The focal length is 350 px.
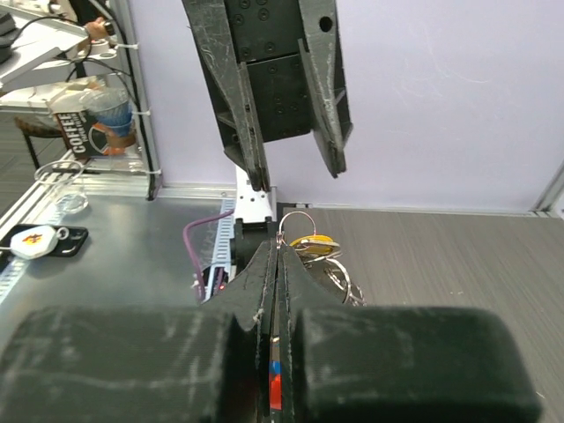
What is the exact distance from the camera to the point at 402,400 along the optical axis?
0.096 ft

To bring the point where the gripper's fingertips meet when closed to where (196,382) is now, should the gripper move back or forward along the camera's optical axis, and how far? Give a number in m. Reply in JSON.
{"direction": "back", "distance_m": 0.114}

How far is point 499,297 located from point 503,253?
0.456ft

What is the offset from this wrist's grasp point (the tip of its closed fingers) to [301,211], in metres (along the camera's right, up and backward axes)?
(0.046, 0.018, -0.669)

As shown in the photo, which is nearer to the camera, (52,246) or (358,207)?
(52,246)

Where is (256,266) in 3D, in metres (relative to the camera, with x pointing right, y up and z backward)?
(-0.009, -0.018, -0.114)

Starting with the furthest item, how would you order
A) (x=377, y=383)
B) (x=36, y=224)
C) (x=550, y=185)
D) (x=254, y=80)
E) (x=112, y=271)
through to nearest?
(x=550, y=185)
(x=36, y=224)
(x=112, y=271)
(x=254, y=80)
(x=377, y=383)

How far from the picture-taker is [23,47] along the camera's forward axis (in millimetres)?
444

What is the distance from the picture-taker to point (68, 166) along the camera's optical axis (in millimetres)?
896

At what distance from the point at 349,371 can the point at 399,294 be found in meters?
0.652

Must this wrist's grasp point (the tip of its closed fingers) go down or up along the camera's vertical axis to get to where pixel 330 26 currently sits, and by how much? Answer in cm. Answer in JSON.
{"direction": "up", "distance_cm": 11.2}

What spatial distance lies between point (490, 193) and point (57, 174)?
3.649ft

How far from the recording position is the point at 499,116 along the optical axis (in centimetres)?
76.1

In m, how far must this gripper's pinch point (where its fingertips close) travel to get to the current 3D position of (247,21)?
0.132

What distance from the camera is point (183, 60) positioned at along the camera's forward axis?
67.1cm

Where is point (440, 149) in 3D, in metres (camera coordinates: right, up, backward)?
(0.371, 0.146, -0.813)

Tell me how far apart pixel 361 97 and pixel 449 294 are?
1.425 ft

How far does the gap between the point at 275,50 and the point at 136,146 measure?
2.624 feet

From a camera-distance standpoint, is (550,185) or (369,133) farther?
(550,185)

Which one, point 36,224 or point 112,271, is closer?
point 112,271

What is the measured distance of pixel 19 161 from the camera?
2.296 metres

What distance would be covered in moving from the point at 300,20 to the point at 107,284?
1.923 feet

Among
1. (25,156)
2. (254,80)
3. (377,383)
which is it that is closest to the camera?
(377,383)

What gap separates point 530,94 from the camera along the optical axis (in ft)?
2.392

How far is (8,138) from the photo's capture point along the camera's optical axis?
2531 mm

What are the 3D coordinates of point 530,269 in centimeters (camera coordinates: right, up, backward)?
(51.3, -12.0, -70.7)

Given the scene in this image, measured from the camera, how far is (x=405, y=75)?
704mm
